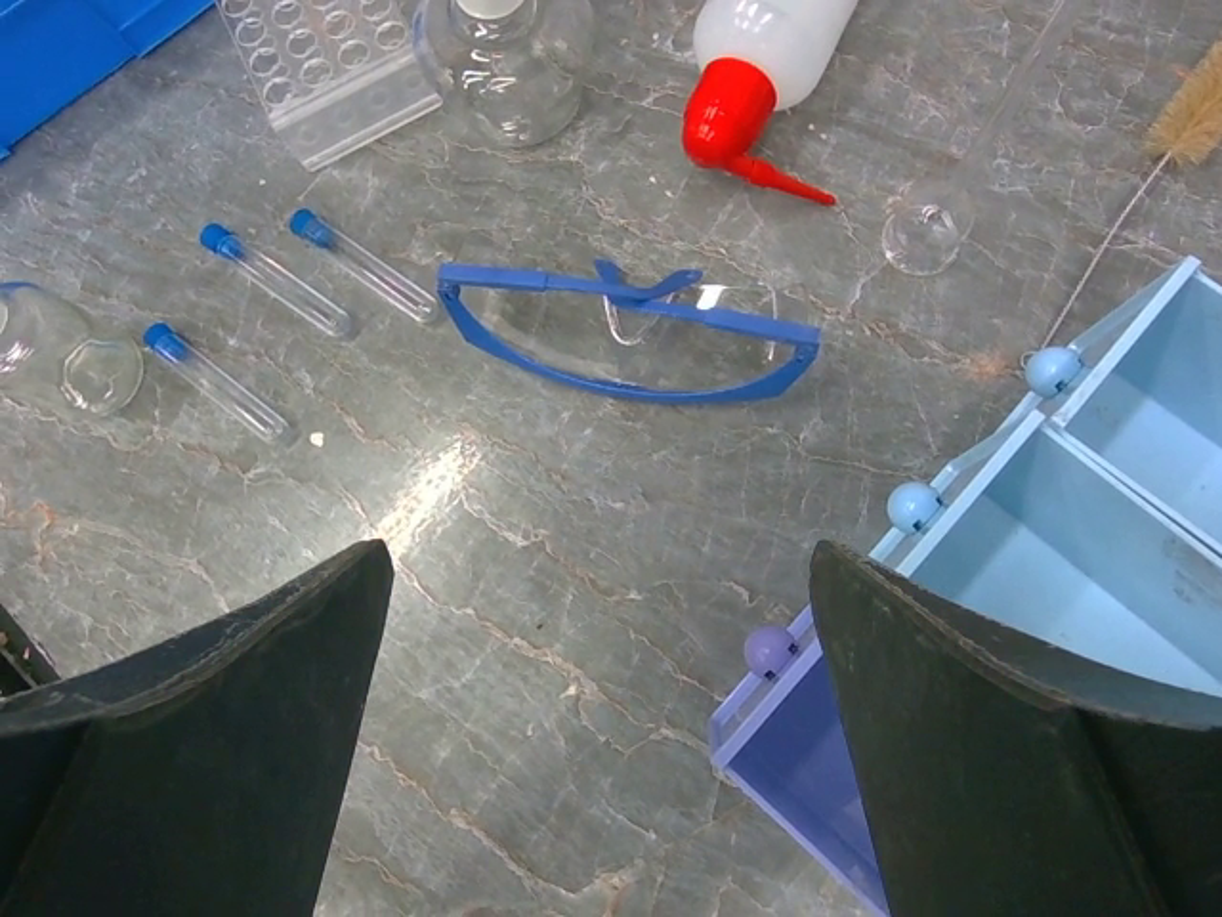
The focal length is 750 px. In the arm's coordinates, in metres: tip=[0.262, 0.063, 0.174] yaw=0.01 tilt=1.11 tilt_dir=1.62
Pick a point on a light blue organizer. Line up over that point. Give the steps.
Light blue organizer: at (1072, 526)
Where the gripper would land: (630, 608)
Gap right in the picture ≈ 0.163 m
Gap up in the picture ≈ 0.025 m
Picture right, in the arm's axes = (cos(yaw), sin(yaw)) = (cos(0.01), sin(0.01)) = (1.000, 0.010)
Picture up, in the arm's axes = (-sin(yaw), cos(yaw)) = (-0.010, 1.000)
Move = gap right · picture right + gap up · picture up = 0.163 · (1.000, 0.010) + 0.025 · (-0.010, 1.000) = (0.163, 0.027) m
Goal = tip + move = (0.262, 0.063) + (0.163, 0.027) = (0.425, 0.090) m
Distance to move = √(0.163² + 0.027²) = 0.165 m
Lined up already (within 0.02 m)? 0.165 ≥ 0.02, so no
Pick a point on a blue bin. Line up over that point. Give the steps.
Blue bin: at (62, 46)
Where the gripper would land: (630, 608)
Gap right in the picture ≈ -0.266 m
Gap up in the picture ≈ 0.264 m
Picture right, in the arm's axes = (cos(yaw), sin(yaw)) = (cos(0.01), sin(0.01)) = (1.000, 0.010)
Picture up, in the arm's axes = (-sin(yaw), cos(yaw)) = (-0.010, 1.000)
Move = gap right · picture right + gap up · picture up = -0.266 · (1.000, 0.010) + 0.264 · (-0.010, 1.000) = (-0.269, 0.261) m
Goal = tip + move = (0.262, 0.063) + (-0.269, 0.261) = (-0.007, 0.324) m
Distance to move = √((-0.269)² + 0.261²) = 0.375 m
Lined up already (within 0.02 m)? 0.375 ≥ 0.02, so no
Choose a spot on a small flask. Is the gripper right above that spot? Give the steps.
Small flask: at (503, 58)
Where the gripper would land: (630, 608)
Gap right in the picture ≈ -0.048 m
Gap up in the picture ≈ 0.222 m
Picture right, in the arm's axes = (cos(yaw), sin(yaw)) = (cos(0.01), sin(0.01)) = (1.000, 0.010)
Picture up, in the arm's axes = (-sin(yaw), cos(yaw)) = (-0.010, 1.000)
Move = gap right · picture right + gap up · picture up = -0.048 · (1.000, 0.010) + 0.222 · (-0.010, 1.000) = (-0.050, 0.222) m
Goal = tip + move = (0.262, 0.063) + (-0.050, 0.222) = (0.212, 0.285) m
Distance to move = √((-0.050)² + 0.222²) = 0.228 m
Lined up (within 0.02 m)? 0.228 ≥ 0.02, so no
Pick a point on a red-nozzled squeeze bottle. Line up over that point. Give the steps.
Red-nozzled squeeze bottle: at (760, 48)
Where the gripper would land: (630, 608)
Gap right in the picture ≈ 0.059 m
Gap up in the picture ≈ 0.221 m
Picture right, in the arm's axes = (cos(yaw), sin(yaw)) = (cos(0.01), sin(0.01)) = (1.000, 0.010)
Picture up, in the arm's axes = (-sin(yaw), cos(yaw)) = (-0.010, 1.000)
Move = gap right · picture right + gap up · picture up = 0.059 · (1.000, 0.010) + 0.221 · (-0.010, 1.000) = (0.057, 0.222) m
Goal = tip + move = (0.262, 0.063) + (0.057, 0.222) = (0.319, 0.285) m
Distance to move = √(0.057² + 0.222²) = 0.229 m
Lined up already (within 0.02 m)? 0.229 ≥ 0.02, so no
